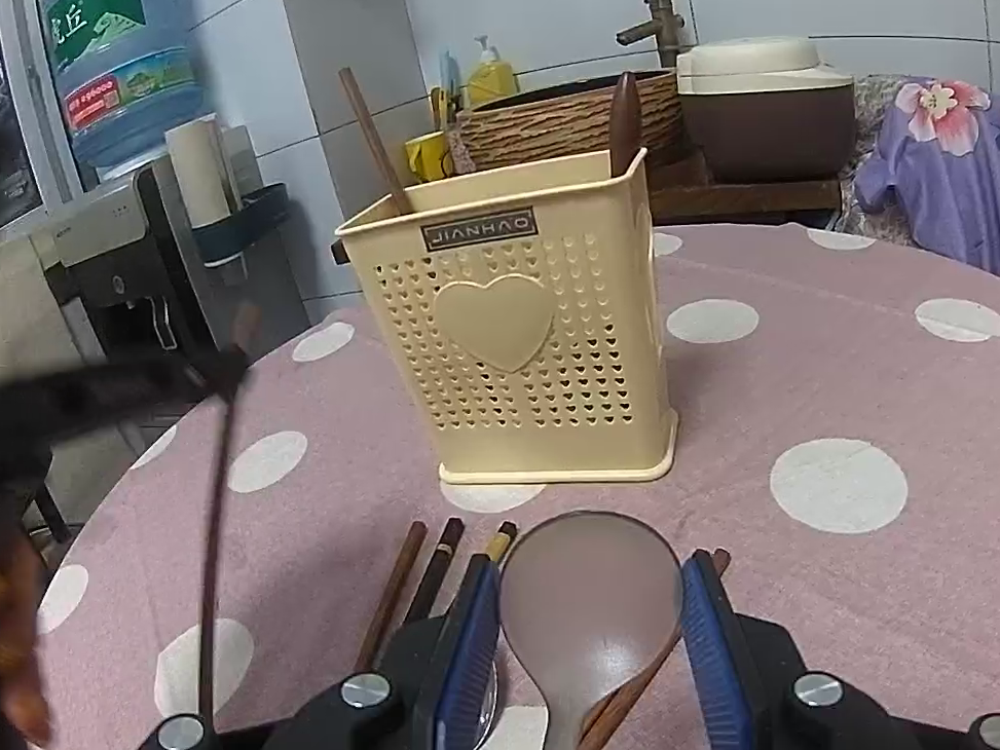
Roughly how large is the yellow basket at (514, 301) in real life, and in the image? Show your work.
Actual span: about 16.7 cm
Edges: (489, 171), (524, 482)
Apparent span = sqrt((524 - 489)^2 + (482 - 171)^2) = 313 px
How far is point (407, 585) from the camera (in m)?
0.291
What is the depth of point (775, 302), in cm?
46.2
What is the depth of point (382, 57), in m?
1.067
